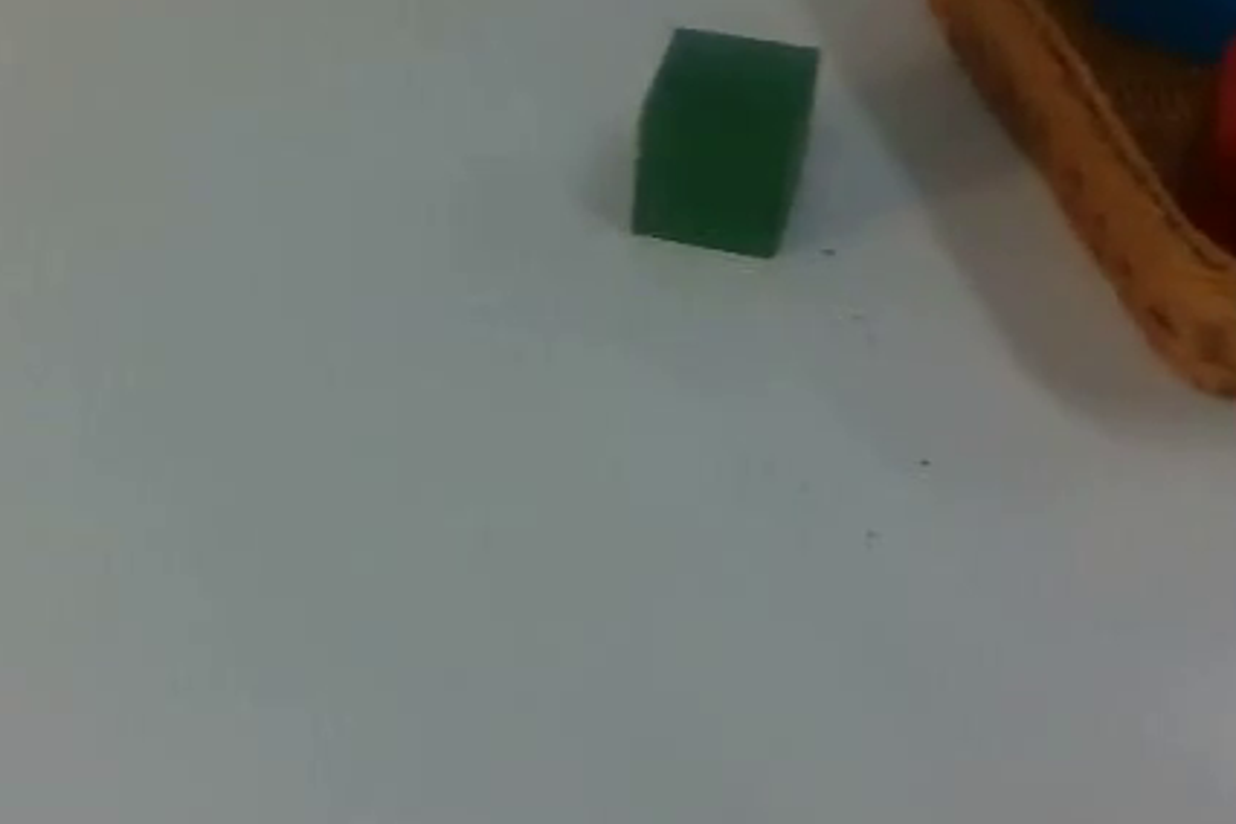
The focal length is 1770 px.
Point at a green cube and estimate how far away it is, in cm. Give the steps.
Location: (721, 137)
Edge pixels: (703, 249), (739, 37)
Span in the image = √((739 - 703)² + (249 - 37)²) = 215 px
Actual span ≈ 6.8 cm
Depth = focal length · actual span / span in the image = 1770 · 6.8 / 215 = 56.0 cm
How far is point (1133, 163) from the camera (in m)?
0.516
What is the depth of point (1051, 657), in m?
0.485
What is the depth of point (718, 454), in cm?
53.7
